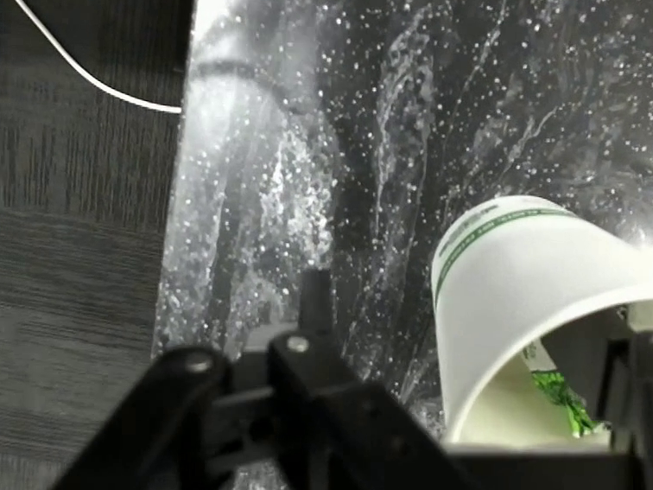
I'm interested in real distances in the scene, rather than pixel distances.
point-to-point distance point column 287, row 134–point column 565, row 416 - 5.5 inches
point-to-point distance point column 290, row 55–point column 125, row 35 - 36.8 inches
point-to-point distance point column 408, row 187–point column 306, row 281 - 4.0 inches
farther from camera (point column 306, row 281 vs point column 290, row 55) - Point column 290, row 55
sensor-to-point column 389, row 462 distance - 3.4 inches
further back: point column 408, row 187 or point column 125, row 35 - Point column 125, row 35
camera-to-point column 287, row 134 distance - 9.3 inches
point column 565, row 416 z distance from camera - 8.4 inches
